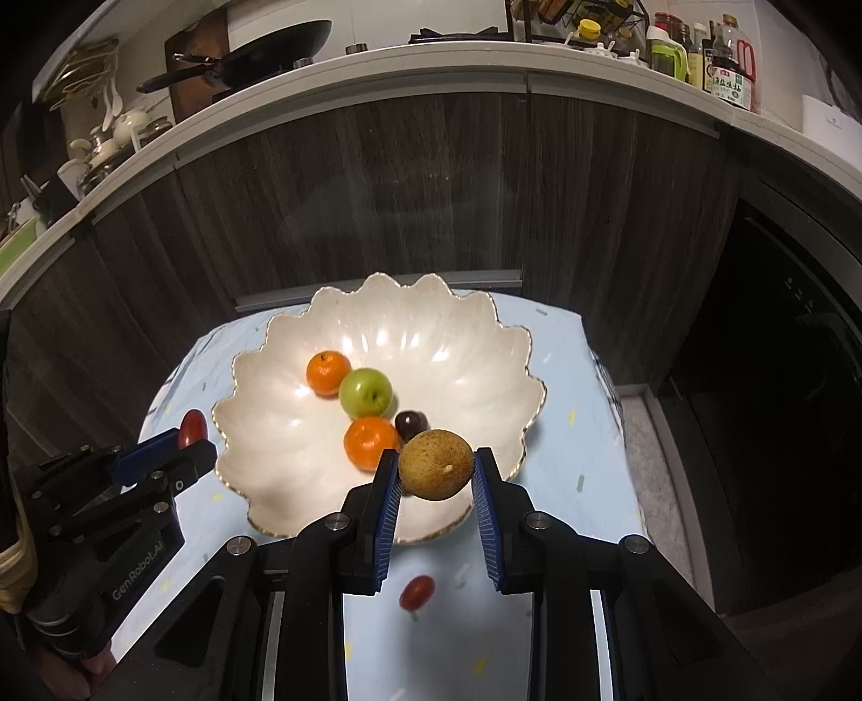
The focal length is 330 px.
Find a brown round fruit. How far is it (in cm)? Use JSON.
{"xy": [435, 466], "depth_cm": 10.5}
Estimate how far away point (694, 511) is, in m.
0.536
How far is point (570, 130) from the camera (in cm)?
36.4
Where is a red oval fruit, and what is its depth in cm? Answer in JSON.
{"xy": [417, 592], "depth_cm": 19.8}
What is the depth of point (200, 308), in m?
0.615
